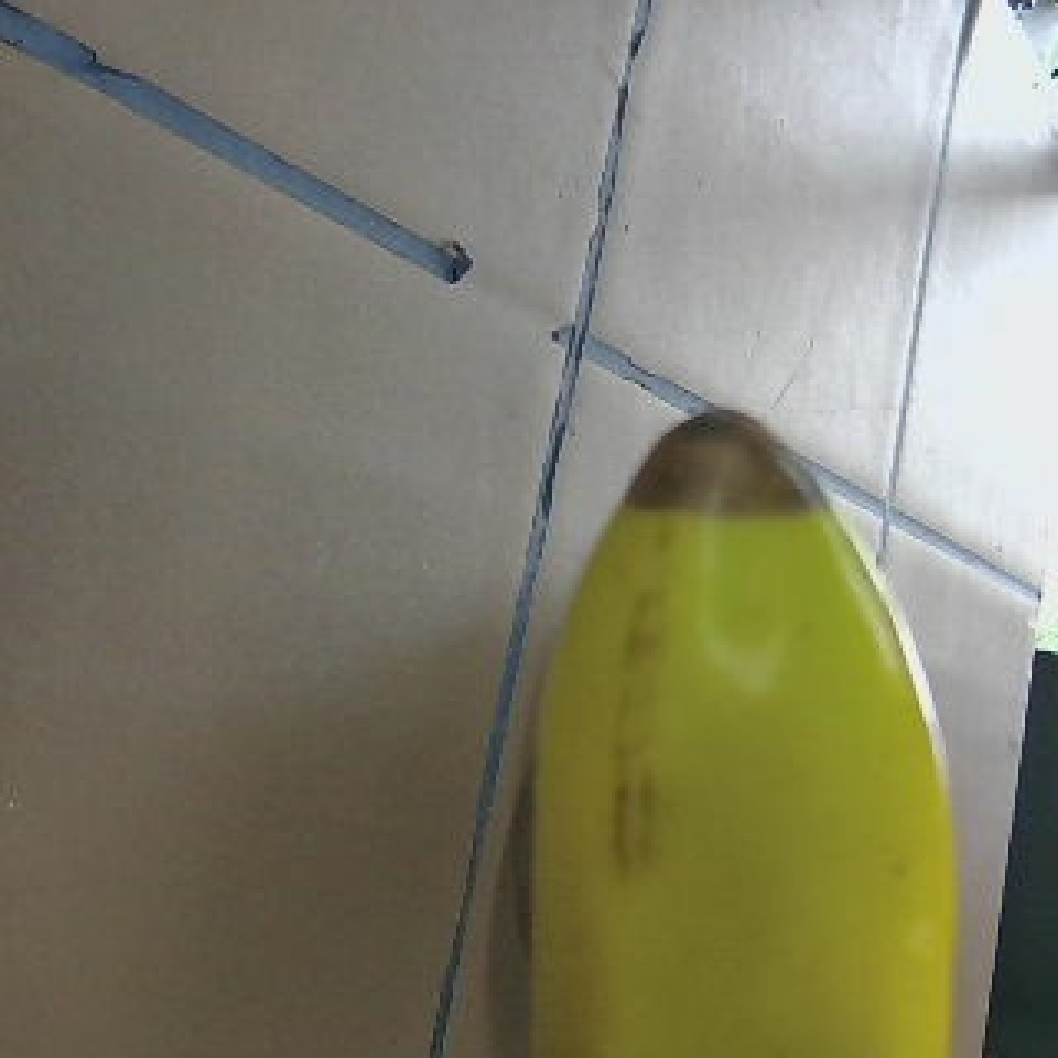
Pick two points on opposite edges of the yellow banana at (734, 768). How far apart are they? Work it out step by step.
Real span ≈ 3.3 cm
Edge pixels: (537, 768), (940, 768)
Span in pixels = 940 − 537 = 403 px
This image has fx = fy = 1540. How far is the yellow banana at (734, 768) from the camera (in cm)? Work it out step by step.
Distance from the camera = focal length × real span / span in pixels = 1540 × 3.3 / 403 = 12.6 cm
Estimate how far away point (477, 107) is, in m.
0.576
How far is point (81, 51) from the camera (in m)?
0.418
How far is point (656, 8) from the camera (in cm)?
68.7
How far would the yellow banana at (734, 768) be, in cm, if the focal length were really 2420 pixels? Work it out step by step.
Distance from the camera = focal length × real span / span in pixels = 2420 × 3.3 / 403 = 19.8 cm
